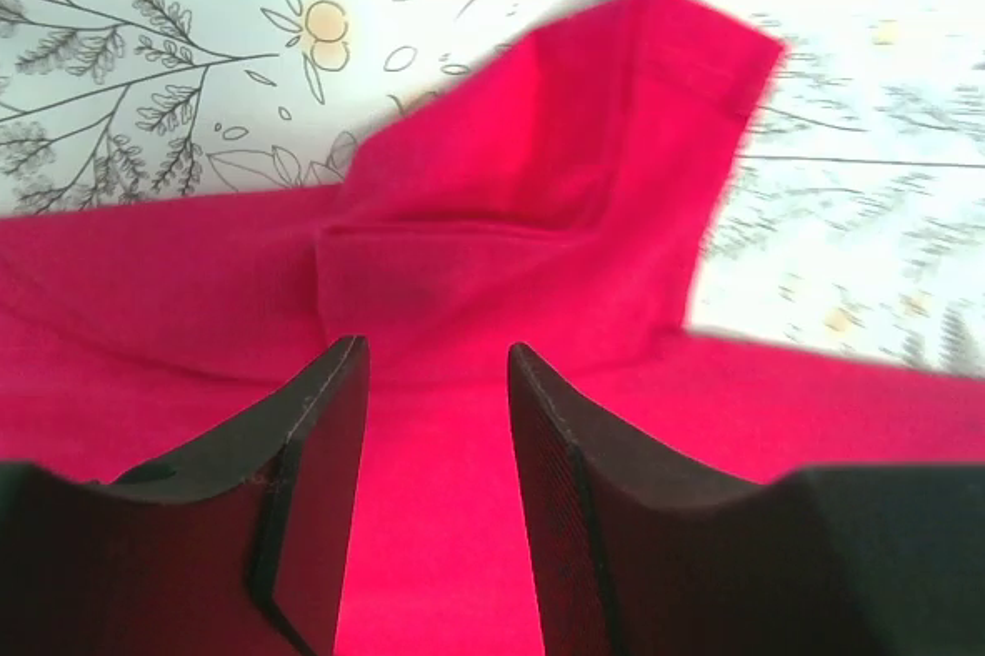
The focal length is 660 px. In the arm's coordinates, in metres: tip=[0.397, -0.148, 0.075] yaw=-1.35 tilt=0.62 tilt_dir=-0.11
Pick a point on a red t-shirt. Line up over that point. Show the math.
Red t-shirt: at (535, 208)
Going straight down, the gripper lands at: (403, 301)
Error right in the picture ≈ 0.040 m
Error up in the picture ≈ 0.024 m
Picture right, in the arm's axes = (cos(yaw), sin(yaw)) = (cos(-1.35), sin(-1.35)) = (0.219, -0.976)
Picture up, in the arm's axes = (-sin(yaw), cos(yaw)) = (0.976, 0.219)
Move = error right * picture right + error up * picture up = 0.040 * (0.219, -0.976) + 0.024 * (0.976, 0.219) = (0.032, -0.034) m
New position = tip + move = (0.397, -0.148) + (0.032, -0.034) = (0.429, -0.182) m
Length of the move = sqrt(0.032^2 + (-0.034)^2) = 0.047 m
Lined up to begin with (within 0.02 m)? 0.047 >= 0.02, so no
